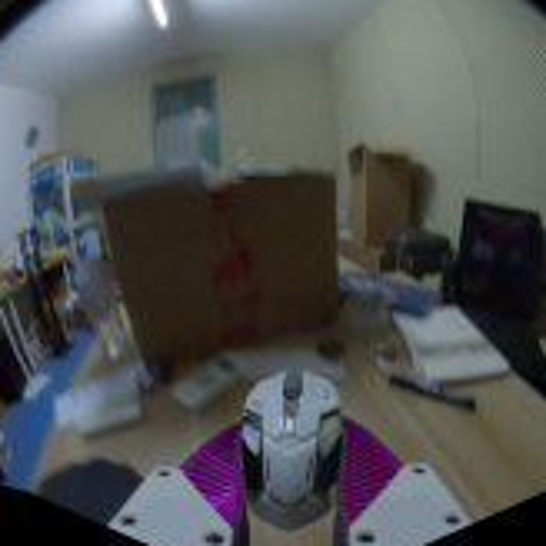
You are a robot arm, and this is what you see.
- For my depth test, please say which of point (164,108) and point (264,497) is the farther object. Answer in a sentence.
- For point (164,108) versus point (264,497), the deeper object is point (164,108).
- what is distance of point (88,421) to the camera
In cm, please. Answer in a sentence.
- The distance from the camera to point (88,421) comes out to 34.6 centimeters.
- What distance separates point (497,337) from point (164,108)? In cm, please. Answer in a sentence.
- As the crow flies, point (497,337) to point (164,108) is 414.5 centimeters.
- I want to know how far point (477,164) is from the camera. In cm, please. Answer in a sentence.
- The camera sees point (477,164) at a depth of 138.9 centimeters.
- does the camera sit more than 800 centimeters from point (141,121)
(Y/N)
- N
